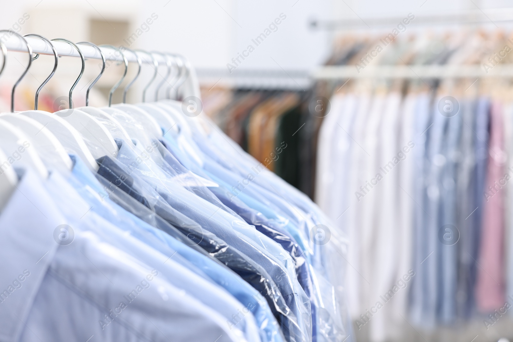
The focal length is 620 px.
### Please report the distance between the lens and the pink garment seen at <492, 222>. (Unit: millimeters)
2153 mm

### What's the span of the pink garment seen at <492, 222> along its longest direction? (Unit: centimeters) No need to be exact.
72 cm

